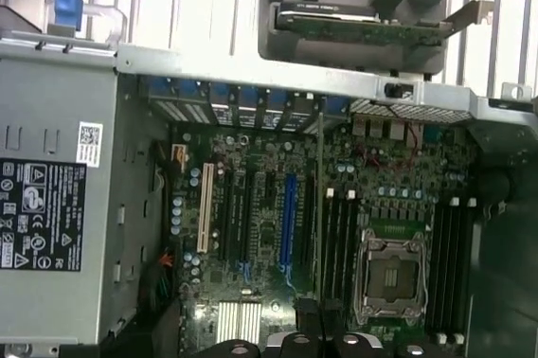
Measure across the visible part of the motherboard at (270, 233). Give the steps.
True span ≈ 27.2 cm
Opposite edges: (172, 238), (432, 226)
Apparent span = √((432 − 172)² + (238 − 226)²) = 260 px
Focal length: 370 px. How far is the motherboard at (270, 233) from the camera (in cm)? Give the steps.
Depth = focal length × true span ÷ apparent span = 370 × 27.2 ÷ 260 = 38.7 cm
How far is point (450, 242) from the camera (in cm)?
40.7
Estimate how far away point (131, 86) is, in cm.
24.0
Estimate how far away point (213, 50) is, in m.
0.385
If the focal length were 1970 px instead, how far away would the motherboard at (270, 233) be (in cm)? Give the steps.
Depth = focal length × true span ÷ apparent span = 1970 × 27.2 ÷ 260 = 206.1 cm
